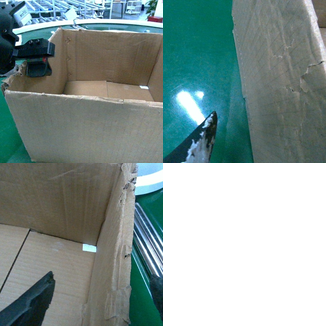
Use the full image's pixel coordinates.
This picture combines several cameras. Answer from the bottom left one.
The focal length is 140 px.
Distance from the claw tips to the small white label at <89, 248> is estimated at 199 millimetres.
